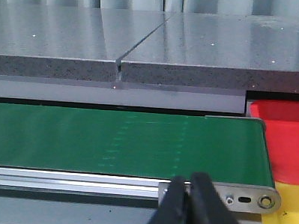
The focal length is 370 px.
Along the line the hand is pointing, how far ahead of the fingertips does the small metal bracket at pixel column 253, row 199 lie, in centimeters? 19.1
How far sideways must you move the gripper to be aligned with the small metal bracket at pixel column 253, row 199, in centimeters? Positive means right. 5.8
